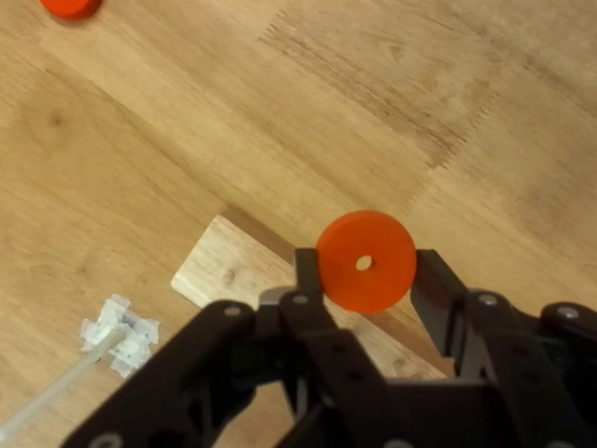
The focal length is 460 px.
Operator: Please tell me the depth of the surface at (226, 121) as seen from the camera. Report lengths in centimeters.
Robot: 27.5 cm
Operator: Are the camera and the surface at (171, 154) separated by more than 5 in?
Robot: Yes
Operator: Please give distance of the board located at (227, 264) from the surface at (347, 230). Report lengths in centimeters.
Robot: 12.5 cm
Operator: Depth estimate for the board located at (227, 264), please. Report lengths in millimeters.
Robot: 272 mm
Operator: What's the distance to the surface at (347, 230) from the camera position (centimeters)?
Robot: 16.5 cm
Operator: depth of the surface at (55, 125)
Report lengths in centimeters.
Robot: 27.7 cm
